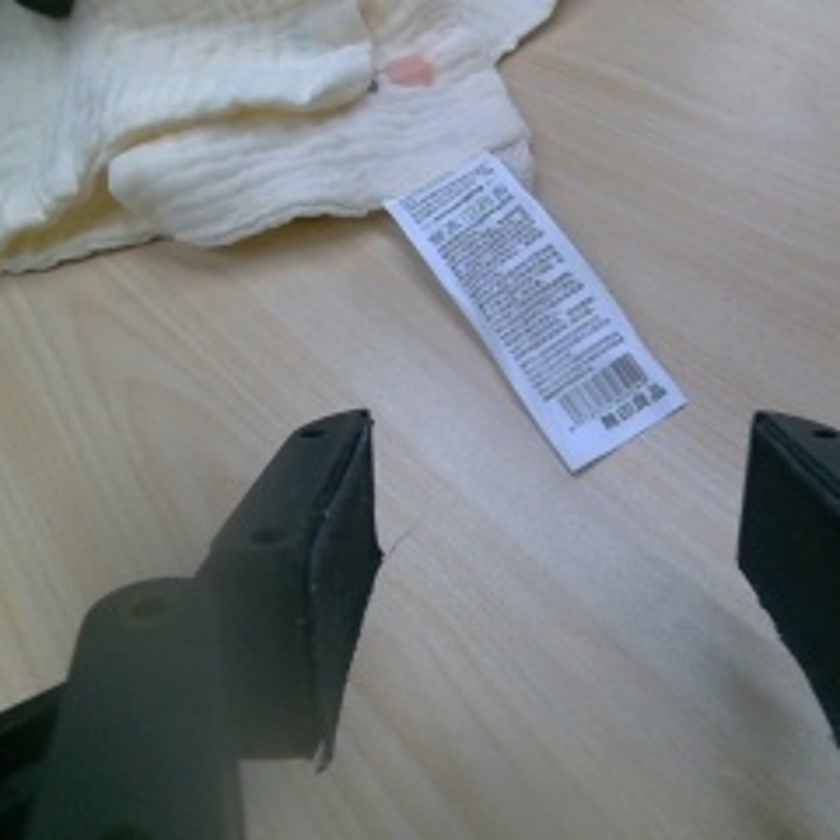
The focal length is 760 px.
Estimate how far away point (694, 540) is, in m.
0.140
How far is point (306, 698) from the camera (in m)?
0.071
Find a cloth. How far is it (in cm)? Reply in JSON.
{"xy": [201, 120], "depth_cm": 20.4}
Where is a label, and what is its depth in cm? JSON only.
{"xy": [593, 386], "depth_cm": 16.3}
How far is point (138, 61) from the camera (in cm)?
21.7
